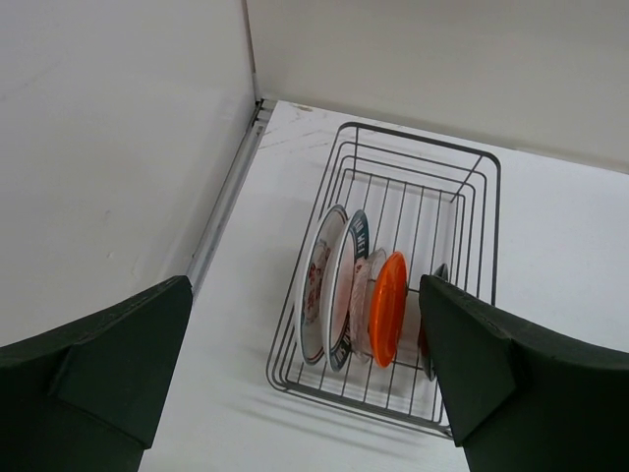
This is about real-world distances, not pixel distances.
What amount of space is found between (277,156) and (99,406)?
0.64 meters

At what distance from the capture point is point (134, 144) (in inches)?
16.25

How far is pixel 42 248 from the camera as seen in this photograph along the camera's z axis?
0.32 m

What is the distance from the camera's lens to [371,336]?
0.44 metres

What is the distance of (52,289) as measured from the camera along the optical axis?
34.4 cm

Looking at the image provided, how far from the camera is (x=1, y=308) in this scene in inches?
11.62

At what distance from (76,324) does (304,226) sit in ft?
1.77

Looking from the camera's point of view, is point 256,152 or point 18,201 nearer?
point 18,201

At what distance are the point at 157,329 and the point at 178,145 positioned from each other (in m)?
0.45

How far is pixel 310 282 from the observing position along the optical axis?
418 mm

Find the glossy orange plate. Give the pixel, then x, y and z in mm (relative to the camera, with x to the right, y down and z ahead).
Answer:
(388,307), at (88, 81, 475)

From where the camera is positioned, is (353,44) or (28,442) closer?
(28,442)

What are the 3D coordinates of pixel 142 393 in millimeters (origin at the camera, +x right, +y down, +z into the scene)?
(-49, 43, 108)

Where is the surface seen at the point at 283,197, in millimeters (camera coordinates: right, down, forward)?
(-58, -76, 658)

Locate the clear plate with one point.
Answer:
(366, 305)

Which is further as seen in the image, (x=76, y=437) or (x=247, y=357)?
(x=247, y=357)

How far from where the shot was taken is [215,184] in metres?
0.68

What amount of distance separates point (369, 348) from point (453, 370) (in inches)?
13.93

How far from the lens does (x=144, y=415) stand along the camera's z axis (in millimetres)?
108
